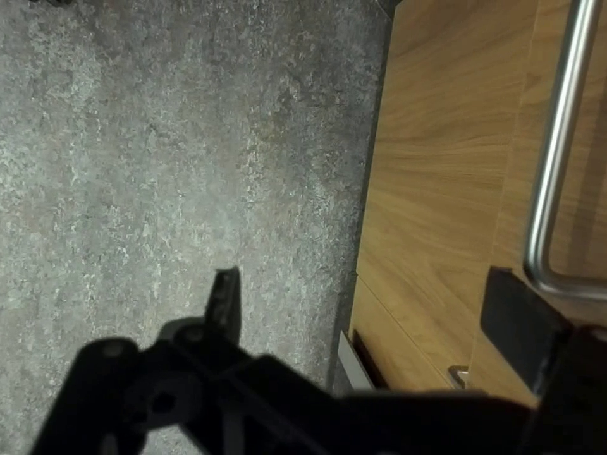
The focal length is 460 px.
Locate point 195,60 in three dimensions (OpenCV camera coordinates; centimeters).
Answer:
(-20.0, -30.7, 84.3)

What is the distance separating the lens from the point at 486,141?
44.0 cm

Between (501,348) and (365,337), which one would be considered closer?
(501,348)

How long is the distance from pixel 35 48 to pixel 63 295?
1.525 feet

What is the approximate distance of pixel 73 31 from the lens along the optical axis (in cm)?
80.9

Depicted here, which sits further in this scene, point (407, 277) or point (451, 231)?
point (407, 277)

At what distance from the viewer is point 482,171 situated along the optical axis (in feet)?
1.45

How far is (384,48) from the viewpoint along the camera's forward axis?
34.62 inches

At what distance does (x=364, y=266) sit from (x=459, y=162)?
33.4cm

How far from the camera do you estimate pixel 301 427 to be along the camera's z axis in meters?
0.08

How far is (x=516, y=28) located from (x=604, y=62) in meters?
0.12

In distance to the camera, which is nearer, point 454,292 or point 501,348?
point 501,348

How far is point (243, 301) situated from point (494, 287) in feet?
2.63

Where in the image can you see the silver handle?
[559, 133]

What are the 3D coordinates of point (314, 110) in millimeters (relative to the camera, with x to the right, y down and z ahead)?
(20, -221, 883)

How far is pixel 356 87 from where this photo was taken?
0.89 m

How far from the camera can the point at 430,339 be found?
50.6 cm

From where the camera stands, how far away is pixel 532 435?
77 millimetres
